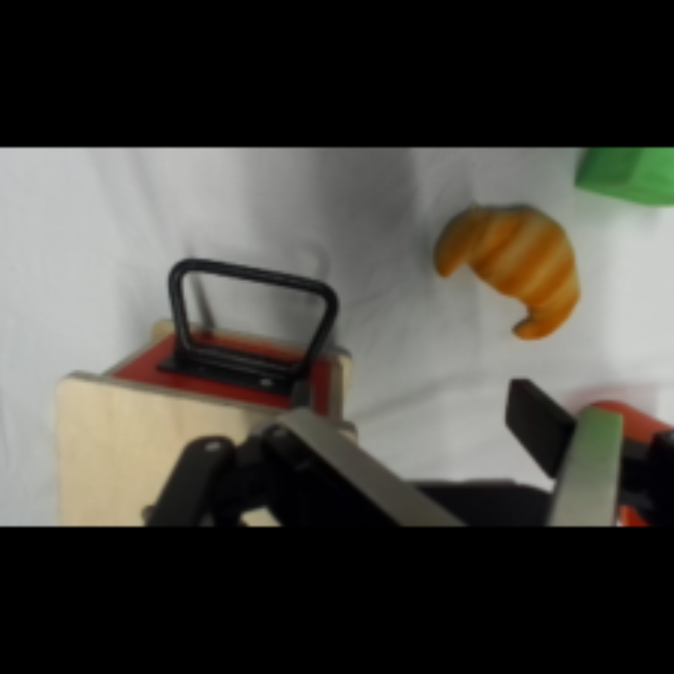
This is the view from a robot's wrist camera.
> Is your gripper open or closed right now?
My gripper is open.
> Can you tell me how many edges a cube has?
Twelve edges
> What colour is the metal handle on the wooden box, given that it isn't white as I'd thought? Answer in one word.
Black
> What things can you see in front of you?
I can see a toy croissant, a wooden box with a red part and a black handle, a green object, a red-orange object and my gripper on a pale cloth.
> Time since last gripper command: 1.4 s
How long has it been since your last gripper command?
It has been 1.4 seconds since my last gripper command.
> Hey, which is nearer the camera, the spot near [227, 365] or pixel [106, 326]?
the spot near [227, 365]
